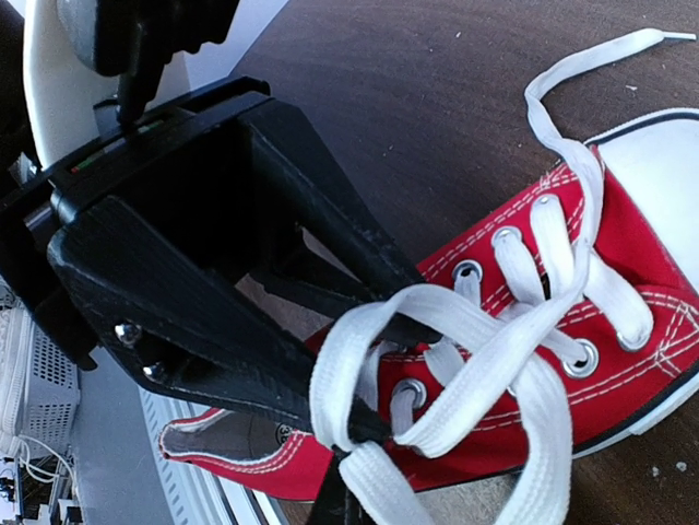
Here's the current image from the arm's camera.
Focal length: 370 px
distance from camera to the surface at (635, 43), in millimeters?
126 millimeters
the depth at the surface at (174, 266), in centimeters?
7 centimeters
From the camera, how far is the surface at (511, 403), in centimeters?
8 centimeters
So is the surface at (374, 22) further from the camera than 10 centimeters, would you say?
yes
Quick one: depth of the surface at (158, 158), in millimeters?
77 millimeters
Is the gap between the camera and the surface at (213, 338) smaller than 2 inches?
no
